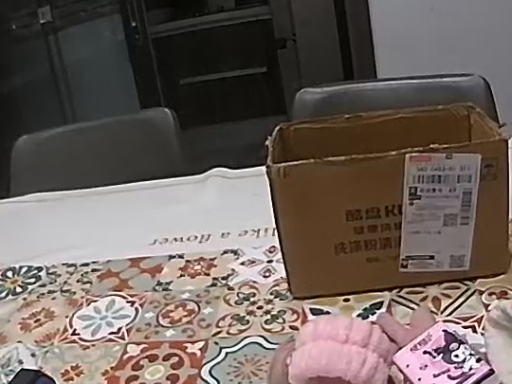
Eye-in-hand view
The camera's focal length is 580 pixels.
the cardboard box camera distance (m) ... 0.553
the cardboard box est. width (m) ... 0.229
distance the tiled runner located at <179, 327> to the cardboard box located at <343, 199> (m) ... 0.217
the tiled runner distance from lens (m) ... 0.591
